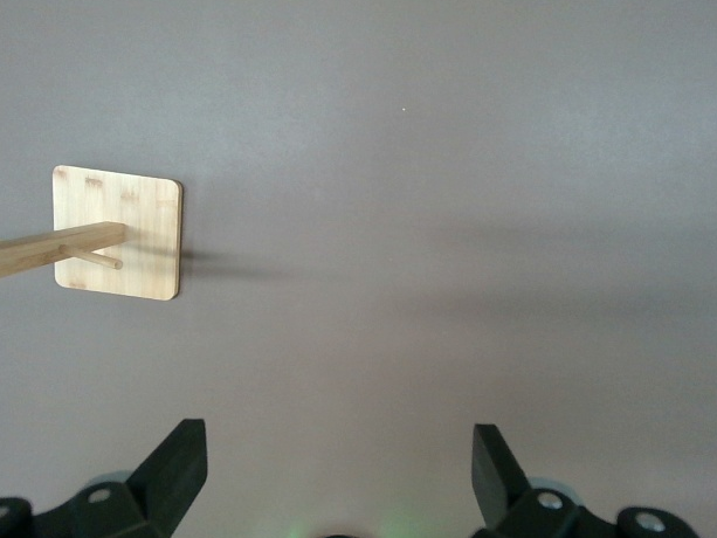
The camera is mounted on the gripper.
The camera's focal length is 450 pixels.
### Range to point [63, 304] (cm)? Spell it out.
Sixty-three centimetres

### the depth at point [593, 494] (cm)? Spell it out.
Sixty-seven centimetres

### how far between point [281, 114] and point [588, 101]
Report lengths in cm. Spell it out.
Thirty-eight centimetres

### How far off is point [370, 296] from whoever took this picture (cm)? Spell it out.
Sixty-two centimetres

